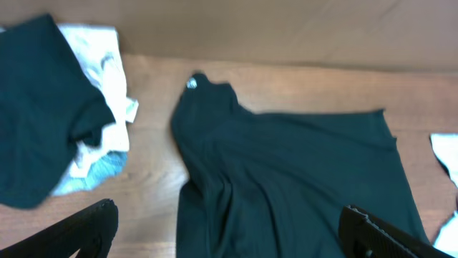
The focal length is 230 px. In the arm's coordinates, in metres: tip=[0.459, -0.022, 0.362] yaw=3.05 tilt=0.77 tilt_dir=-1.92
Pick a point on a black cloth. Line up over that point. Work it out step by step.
Black cloth: at (282, 167)
Where the gripper would land: (181, 199)
Error right in the picture ≈ 0.209 m
Error up in the picture ≈ 0.066 m
Picture right, in the arm's axes = (cos(yaw), sin(yaw)) = (cos(3.05), sin(3.05)) = (-0.996, 0.091)
Picture up, in the arm's axes = (-sin(yaw), cos(yaw)) = (-0.091, -0.996)
Move = error right × picture right + error up × picture up = 0.209 × (-0.996, 0.091) + 0.066 × (-0.091, -0.996) = (-0.214, -0.047) m
New position = tip + move = (0.459, -0.022) + (-0.214, -0.047) = (0.245, -0.069) m
Length of the move = √((-0.214)² + (-0.047)²) = 0.219 m
Lined up already (within 0.02 m)? 0.219 ≥ 0.02, so no
